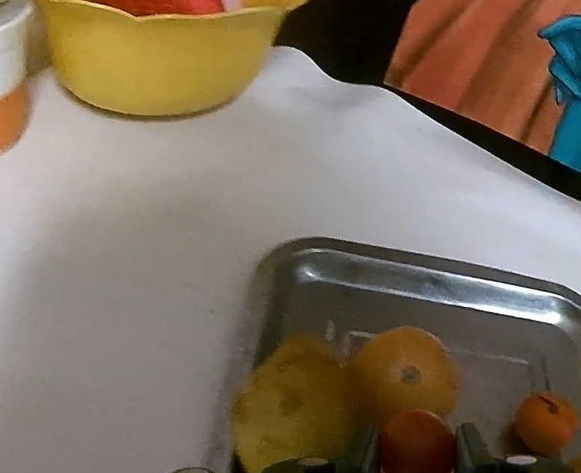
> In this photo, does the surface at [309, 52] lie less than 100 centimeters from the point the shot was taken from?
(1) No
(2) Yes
(2) Yes
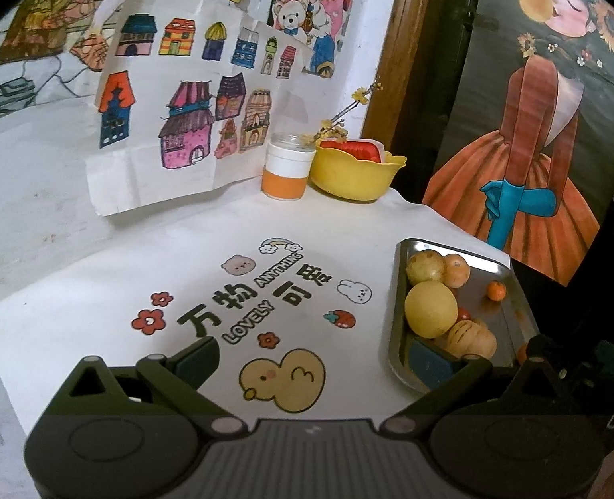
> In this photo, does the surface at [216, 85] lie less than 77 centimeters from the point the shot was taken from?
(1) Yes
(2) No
(1) Yes
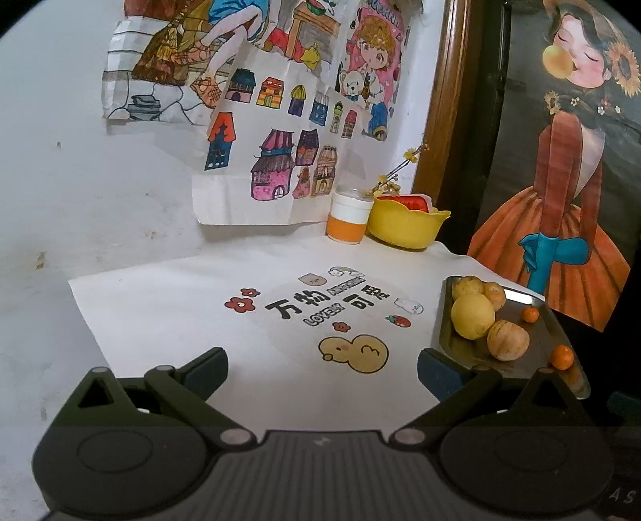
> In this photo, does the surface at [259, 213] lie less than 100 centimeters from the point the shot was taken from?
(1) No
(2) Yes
(2) Yes
